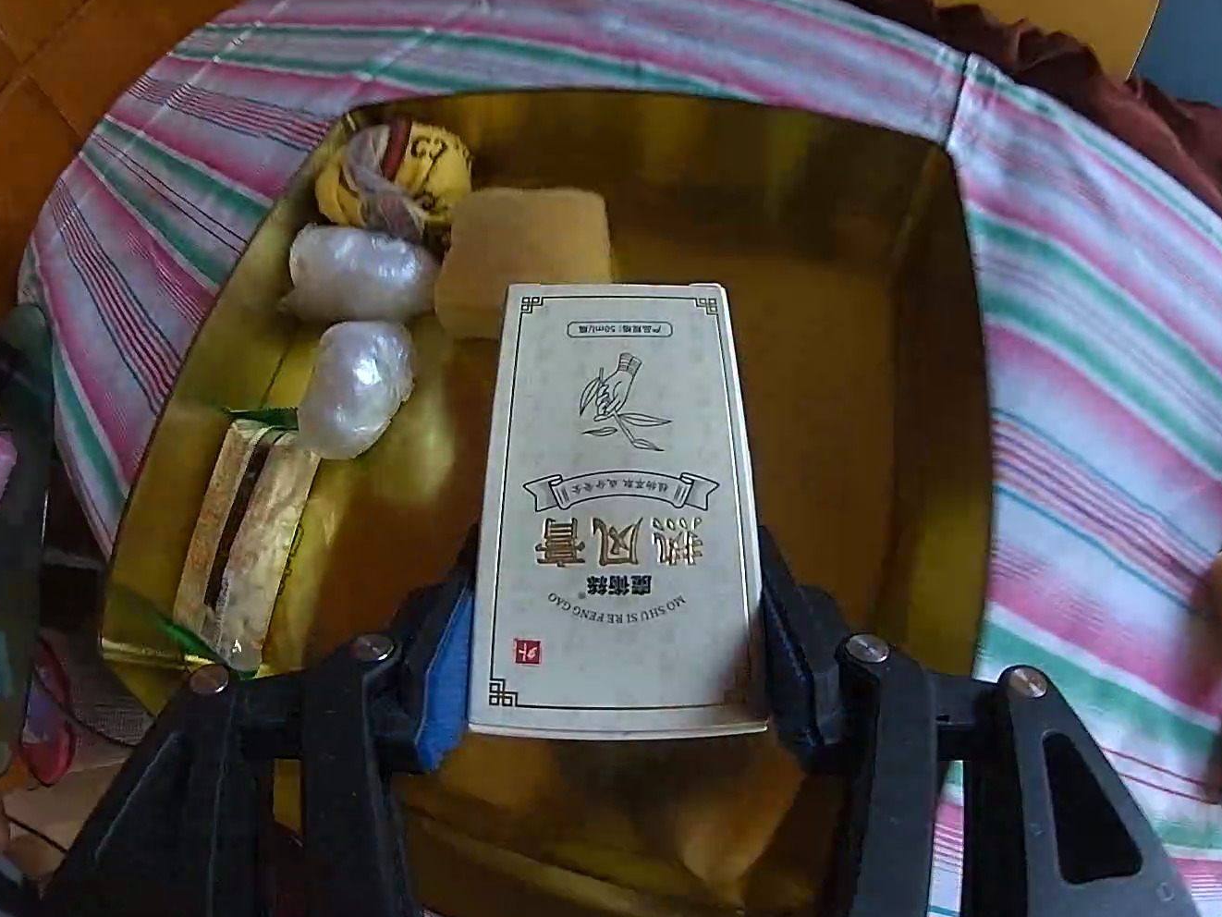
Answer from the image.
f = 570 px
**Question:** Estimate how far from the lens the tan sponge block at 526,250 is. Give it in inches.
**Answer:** 7.7 inches

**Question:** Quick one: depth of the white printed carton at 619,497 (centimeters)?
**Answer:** 10.5 centimeters

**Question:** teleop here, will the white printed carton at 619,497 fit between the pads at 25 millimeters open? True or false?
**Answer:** false

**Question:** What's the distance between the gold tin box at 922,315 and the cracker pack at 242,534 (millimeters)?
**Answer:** 265 millimeters

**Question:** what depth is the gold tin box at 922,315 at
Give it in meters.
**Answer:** 0.190 meters

